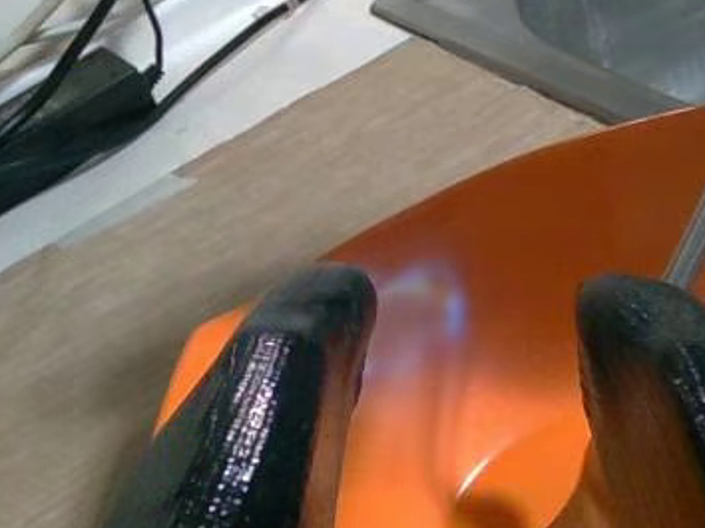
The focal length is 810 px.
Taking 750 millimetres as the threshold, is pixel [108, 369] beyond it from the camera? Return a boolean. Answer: false
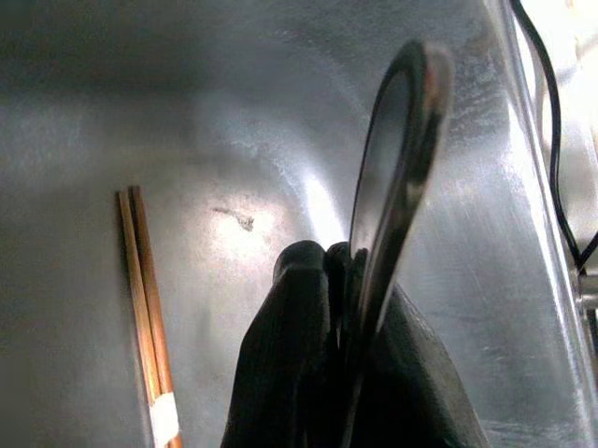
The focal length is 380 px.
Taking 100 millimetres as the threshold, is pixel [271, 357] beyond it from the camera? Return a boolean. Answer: false
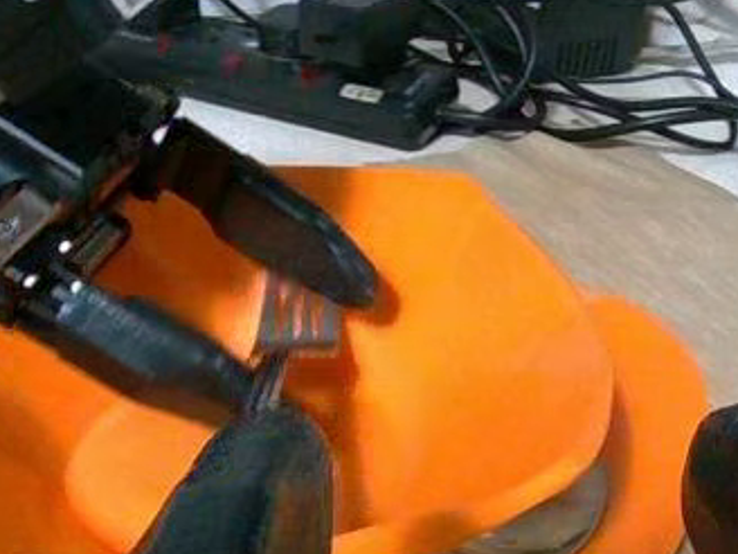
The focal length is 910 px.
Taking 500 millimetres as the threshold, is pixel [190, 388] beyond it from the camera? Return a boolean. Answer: false
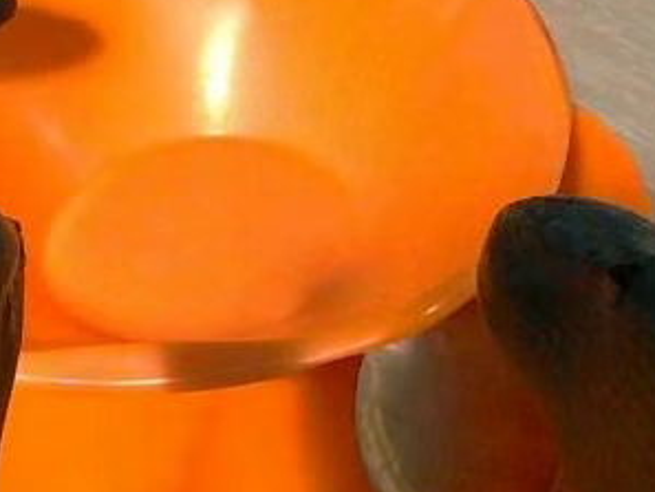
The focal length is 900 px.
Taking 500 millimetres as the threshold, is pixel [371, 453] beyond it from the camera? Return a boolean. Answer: false
